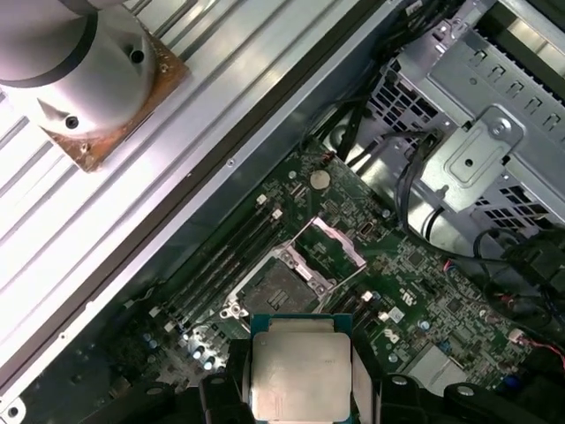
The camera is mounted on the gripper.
Determine the distance from the spot at (361, 217) to the spot at (293, 110). In metres, please.
Approximately 0.173 metres
What distance separates the spot at (396, 345) from the camera, in metres?
Approximately 0.339 metres
Estimate depth: the spot at (293, 110). In metres, please.
Approximately 0.206 metres
How far does the spot at (403, 316) lie from the point of view of this shot, in metres?
Approximately 0.341 metres
Find the distance between the spot at (546, 367) and the camera. In metres, please.
Approximately 0.313 metres
Give me the depth of the spot at (532, 350). In metres, please.
Approximately 0.336 metres
Say the depth of the spot at (350, 196). In metres, please.
Approximately 0.351 metres
